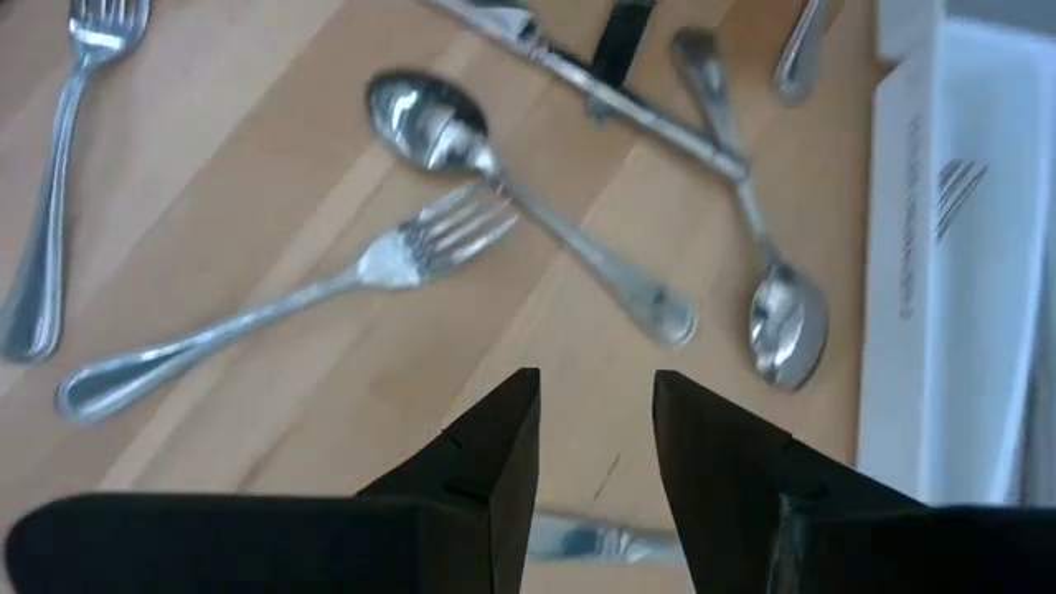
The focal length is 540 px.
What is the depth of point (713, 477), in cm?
7.5
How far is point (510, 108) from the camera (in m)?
0.242
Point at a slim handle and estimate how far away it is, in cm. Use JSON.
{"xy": [30, 312], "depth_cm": 20.4}
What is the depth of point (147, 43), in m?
0.220
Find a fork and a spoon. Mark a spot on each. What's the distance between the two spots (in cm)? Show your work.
Fork: at (438, 240), depth ≈ 23.0 cm
Spoon: at (426, 117), depth ≈ 23.1 cm
Offset in the image plane ≈ 5.3 cm
Depth offset = 23.1 - 23.0 = 0.1 cm
Straight-line distance = √(offset in the image plane² + depth offset²) = √(5.3² + 0.1²) = 5.3 cm
